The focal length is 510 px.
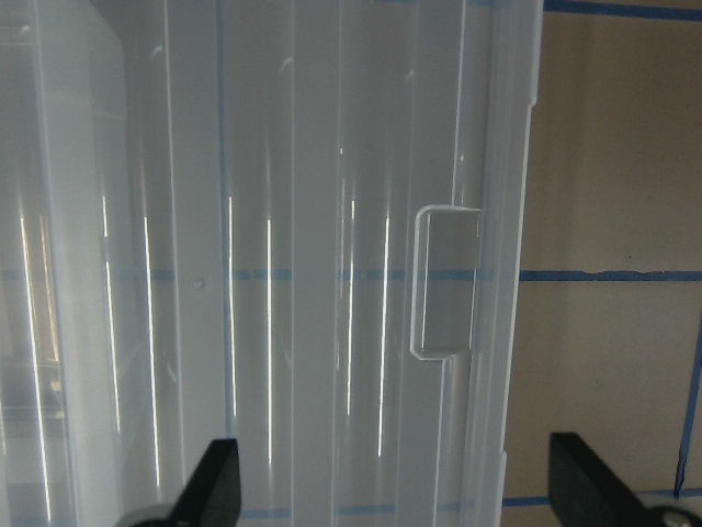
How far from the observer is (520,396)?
0.509 m

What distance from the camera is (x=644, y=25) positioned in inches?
17.81

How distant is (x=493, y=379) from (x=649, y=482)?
38.3cm

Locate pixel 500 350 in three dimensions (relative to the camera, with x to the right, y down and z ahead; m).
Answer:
(0.082, 0.049, 0.285)

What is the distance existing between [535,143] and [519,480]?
1.109 ft

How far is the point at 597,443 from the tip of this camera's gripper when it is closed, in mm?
456

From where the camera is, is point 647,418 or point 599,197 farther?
point 647,418

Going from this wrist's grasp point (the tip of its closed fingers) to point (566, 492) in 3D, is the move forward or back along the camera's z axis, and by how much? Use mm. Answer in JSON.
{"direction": "back", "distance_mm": 26}

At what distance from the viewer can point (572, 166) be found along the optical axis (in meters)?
0.469

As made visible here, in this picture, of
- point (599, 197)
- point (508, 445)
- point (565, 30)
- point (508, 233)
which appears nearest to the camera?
point (508, 233)

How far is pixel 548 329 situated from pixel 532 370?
0.143 feet

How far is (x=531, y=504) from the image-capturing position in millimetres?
531

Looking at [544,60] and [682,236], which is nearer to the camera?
[544,60]

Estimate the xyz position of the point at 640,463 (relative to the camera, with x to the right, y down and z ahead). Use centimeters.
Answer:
(30.2, 21.1, 53.5)

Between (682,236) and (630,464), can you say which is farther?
(630,464)

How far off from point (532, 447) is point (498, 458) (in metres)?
0.252

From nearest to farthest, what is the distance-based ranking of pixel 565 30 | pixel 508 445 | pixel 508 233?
pixel 508 233 → pixel 565 30 → pixel 508 445

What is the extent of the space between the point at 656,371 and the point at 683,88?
0.276 metres

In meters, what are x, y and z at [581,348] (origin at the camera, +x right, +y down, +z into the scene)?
(0.226, 0.084, 0.504)

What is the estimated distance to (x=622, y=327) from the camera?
504 mm

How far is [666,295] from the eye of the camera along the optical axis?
503 millimetres

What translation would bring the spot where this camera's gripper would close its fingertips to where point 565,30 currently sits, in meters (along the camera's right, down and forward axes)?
(0.174, -0.262, 0.287)

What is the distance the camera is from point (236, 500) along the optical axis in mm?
142

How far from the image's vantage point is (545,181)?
0.470m

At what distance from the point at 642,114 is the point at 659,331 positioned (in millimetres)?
213

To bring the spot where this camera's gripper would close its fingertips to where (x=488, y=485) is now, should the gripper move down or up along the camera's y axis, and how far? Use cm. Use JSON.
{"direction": "down", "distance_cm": 7.5}

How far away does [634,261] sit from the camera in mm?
493
